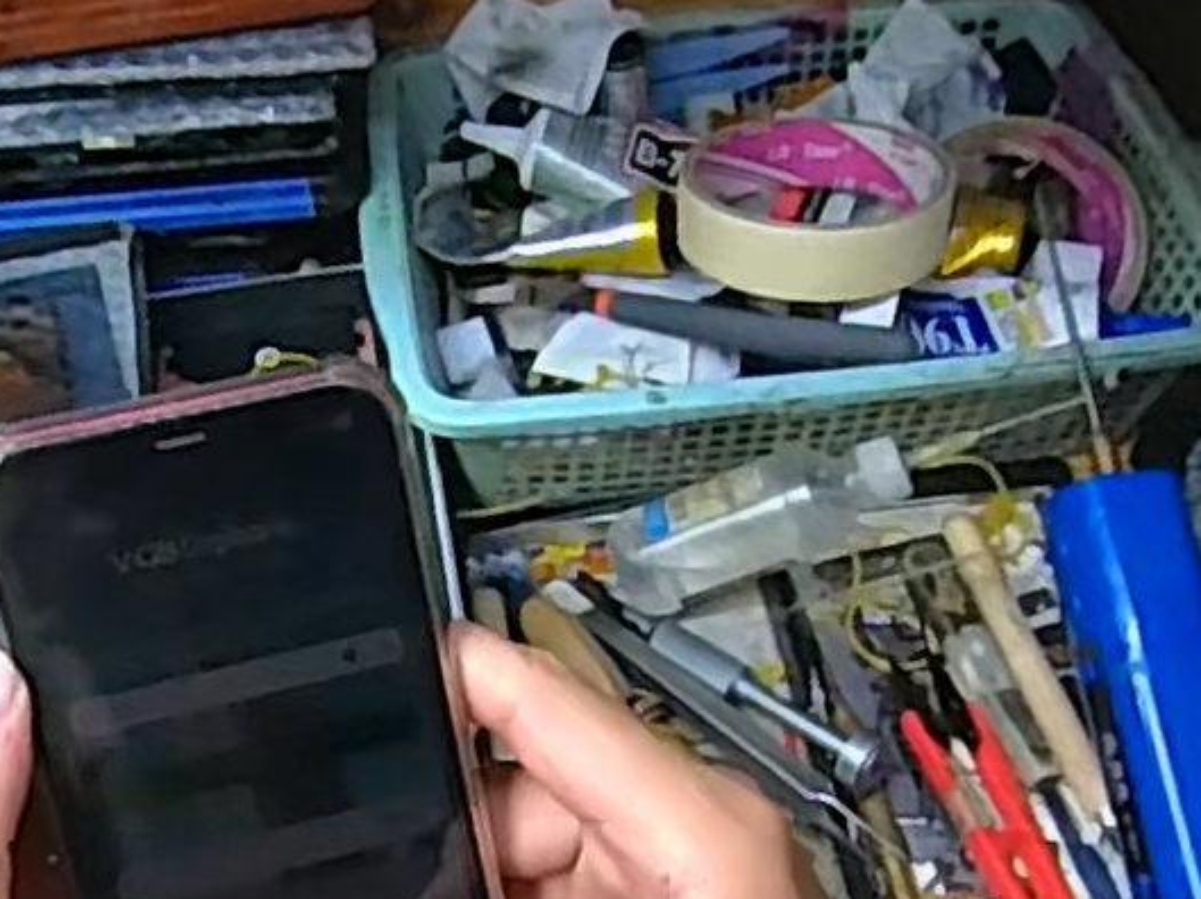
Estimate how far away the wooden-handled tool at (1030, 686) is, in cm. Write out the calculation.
Opposite edges: (954, 516), (1109, 828)
Real size parallel to the image plane ≈ 10.5 cm
Apparent size = √((1109 - 954)² + (828 - 516)²) = 348 px
Focal length ≈ 1470 px
Depth = focal length · real size / apparent size = 1470 · 10.5 / 348 = 44.4 cm
